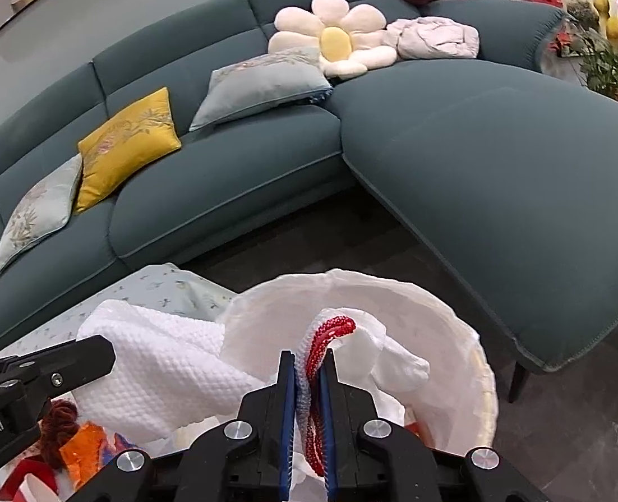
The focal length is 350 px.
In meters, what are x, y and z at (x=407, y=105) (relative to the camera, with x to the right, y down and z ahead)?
(0.230, -0.343, 0.745)

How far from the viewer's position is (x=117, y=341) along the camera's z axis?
139 mm

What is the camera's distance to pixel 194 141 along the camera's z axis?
38.61 inches

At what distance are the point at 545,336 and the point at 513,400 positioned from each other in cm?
30.8

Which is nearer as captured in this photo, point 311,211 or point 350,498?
point 350,498

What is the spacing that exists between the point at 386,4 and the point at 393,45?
31.5cm

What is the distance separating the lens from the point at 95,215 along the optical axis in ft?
2.993

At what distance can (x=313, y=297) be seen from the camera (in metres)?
0.327

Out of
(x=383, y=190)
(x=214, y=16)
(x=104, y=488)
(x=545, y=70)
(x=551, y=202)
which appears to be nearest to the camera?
(x=104, y=488)

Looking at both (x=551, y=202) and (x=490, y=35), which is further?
(x=490, y=35)

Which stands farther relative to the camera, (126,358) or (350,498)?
(126,358)

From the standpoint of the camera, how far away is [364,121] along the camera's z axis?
79.7 centimetres

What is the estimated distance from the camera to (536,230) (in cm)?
38.8

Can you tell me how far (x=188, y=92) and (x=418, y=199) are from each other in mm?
1029

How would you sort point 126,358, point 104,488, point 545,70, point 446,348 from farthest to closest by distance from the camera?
point 545,70
point 446,348
point 126,358
point 104,488

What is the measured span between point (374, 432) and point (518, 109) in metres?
0.755

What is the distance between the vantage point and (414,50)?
1.107m

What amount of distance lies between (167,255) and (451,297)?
29.78 inches

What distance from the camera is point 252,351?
327mm

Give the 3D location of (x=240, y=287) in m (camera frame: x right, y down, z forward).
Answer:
(-0.213, 0.112, 1.062)

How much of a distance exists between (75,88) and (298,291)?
147.1cm

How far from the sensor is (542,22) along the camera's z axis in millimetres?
827

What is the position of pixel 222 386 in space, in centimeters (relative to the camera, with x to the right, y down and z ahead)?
(-4.0, 6.1, 14.7)
